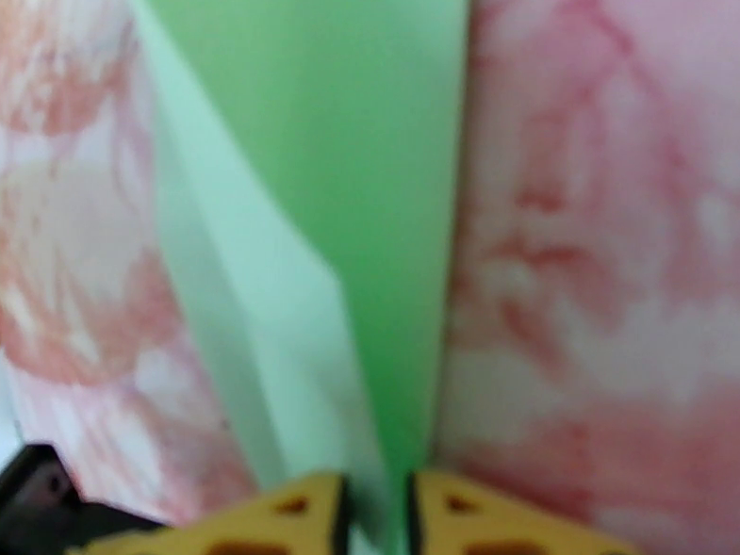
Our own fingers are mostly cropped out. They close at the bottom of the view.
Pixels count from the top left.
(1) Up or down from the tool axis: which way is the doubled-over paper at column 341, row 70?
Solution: Up.
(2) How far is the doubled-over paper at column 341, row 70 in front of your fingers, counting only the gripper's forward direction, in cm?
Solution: Approx. 4.1 cm.
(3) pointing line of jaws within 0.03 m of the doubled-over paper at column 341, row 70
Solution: no
